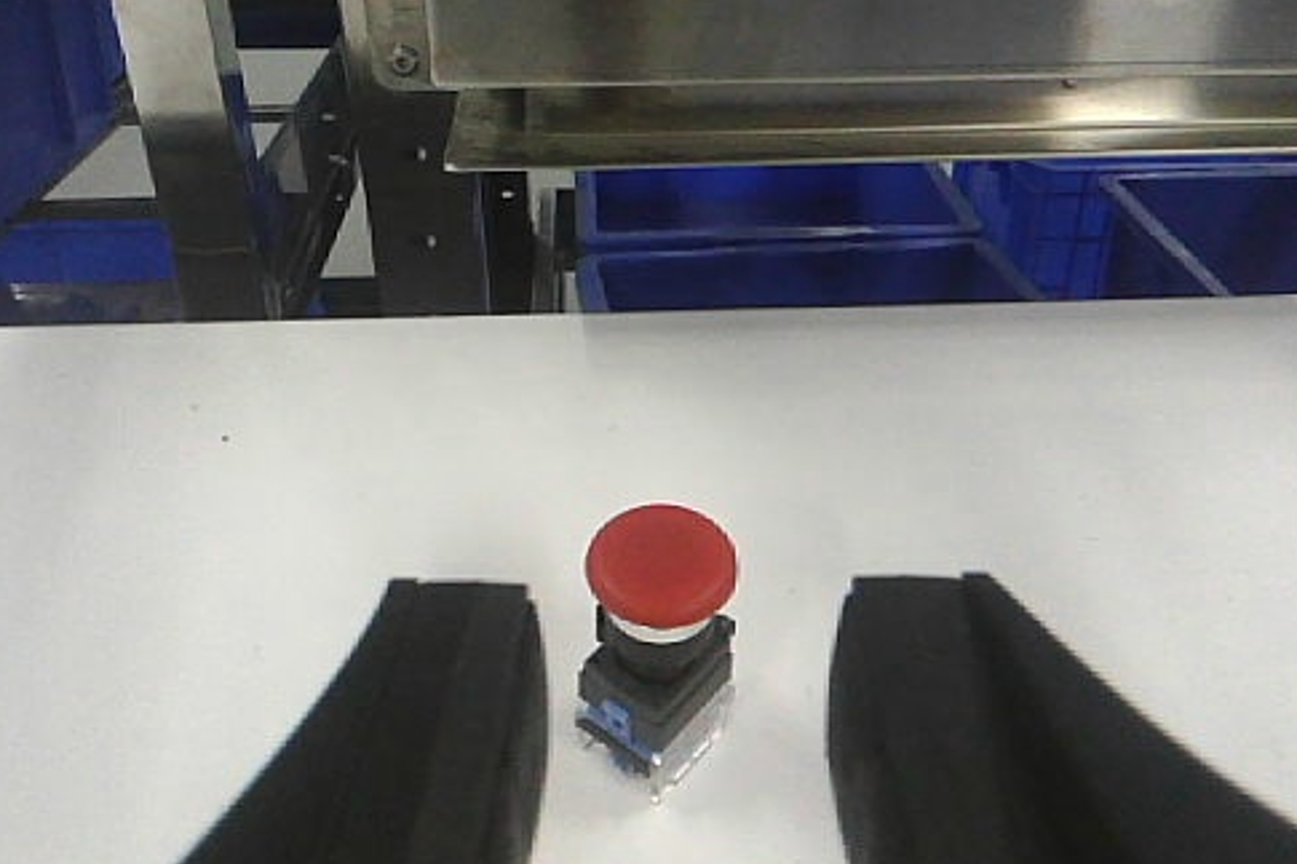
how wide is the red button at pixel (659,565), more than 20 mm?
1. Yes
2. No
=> 1
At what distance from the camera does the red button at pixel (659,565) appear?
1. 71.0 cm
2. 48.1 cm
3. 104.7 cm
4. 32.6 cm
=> 4
